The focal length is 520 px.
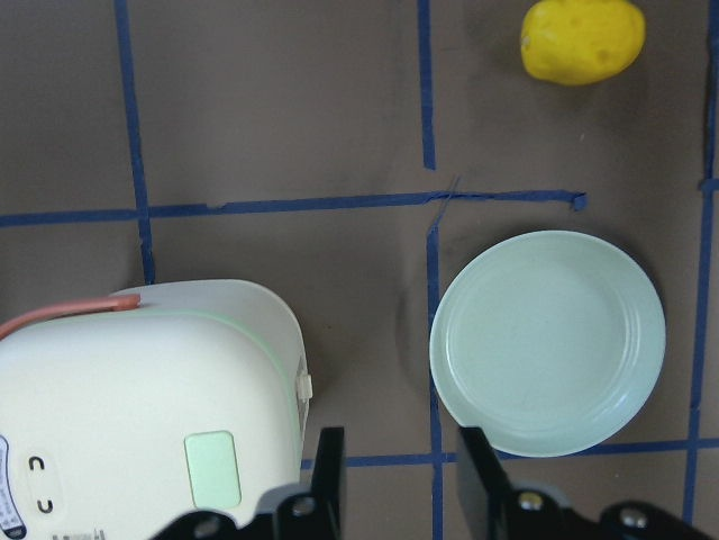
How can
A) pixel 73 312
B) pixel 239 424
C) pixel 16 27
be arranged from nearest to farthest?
pixel 239 424 → pixel 73 312 → pixel 16 27

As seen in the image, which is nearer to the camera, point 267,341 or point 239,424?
point 239,424

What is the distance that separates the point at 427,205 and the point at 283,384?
210 millimetres

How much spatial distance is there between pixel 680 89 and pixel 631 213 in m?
0.108

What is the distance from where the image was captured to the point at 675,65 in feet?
1.403

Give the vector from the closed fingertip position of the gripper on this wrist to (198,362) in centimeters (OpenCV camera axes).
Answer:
(-10.1, -0.8, 12.0)

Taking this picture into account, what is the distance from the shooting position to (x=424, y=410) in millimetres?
475

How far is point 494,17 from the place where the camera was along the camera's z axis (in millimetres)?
420

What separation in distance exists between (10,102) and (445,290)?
396 mm

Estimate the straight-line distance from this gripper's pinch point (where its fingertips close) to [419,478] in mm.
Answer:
356

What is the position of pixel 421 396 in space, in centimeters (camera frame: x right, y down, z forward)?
(5.0, 11.8, 47.2)

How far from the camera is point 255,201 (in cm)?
44.2

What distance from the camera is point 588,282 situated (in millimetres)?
447

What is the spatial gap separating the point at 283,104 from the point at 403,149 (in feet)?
0.348

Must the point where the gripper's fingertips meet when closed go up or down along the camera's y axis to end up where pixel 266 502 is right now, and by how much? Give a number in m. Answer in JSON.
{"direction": "down", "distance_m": 0.068}

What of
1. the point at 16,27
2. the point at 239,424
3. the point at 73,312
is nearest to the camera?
the point at 239,424

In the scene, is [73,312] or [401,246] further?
[401,246]

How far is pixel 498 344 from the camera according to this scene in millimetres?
456

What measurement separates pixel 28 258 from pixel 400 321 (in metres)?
0.327

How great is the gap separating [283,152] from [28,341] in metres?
0.235

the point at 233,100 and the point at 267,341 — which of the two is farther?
the point at 233,100

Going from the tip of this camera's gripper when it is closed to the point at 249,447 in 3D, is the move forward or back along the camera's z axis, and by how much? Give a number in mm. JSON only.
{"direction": "forward", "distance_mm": 126}

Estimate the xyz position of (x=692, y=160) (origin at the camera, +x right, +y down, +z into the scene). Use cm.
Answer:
(27.8, -9.0, 44.0)

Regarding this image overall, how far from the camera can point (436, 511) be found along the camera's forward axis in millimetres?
491

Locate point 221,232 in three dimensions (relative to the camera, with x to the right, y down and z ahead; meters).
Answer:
(-0.124, -0.029, 0.445)

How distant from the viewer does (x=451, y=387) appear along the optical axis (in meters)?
0.452

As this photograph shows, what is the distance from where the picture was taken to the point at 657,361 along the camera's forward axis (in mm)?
446
